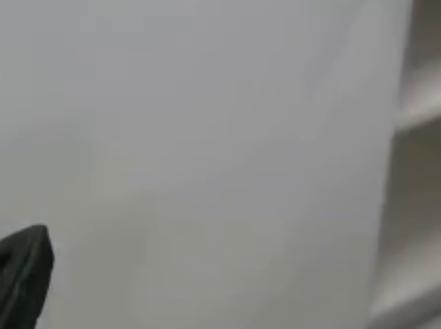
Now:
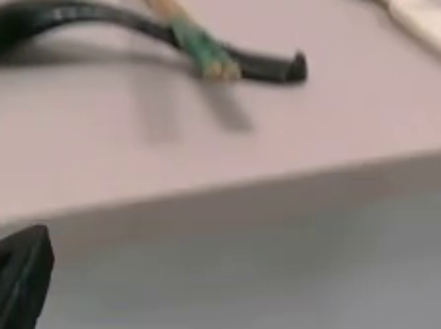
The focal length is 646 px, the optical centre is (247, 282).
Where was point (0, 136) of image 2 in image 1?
out of view
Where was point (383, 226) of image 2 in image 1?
out of view
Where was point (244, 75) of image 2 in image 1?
out of view
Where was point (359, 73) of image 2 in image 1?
out of view
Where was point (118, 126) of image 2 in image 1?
out of view
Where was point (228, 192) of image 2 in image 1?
out of view
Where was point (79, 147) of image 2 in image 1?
out of view
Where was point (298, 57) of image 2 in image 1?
out of view
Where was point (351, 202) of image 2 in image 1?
out of view
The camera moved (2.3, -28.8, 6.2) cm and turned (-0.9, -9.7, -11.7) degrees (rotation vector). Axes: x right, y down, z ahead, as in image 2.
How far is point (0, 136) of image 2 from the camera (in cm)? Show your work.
Same point in image 1: out of view, so can't triangulate
Depth ≈ 25.5 cm
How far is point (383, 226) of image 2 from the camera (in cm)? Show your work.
Same point in image 1: out of view, so can't triangulate
Depth ≈ 28.1 cm
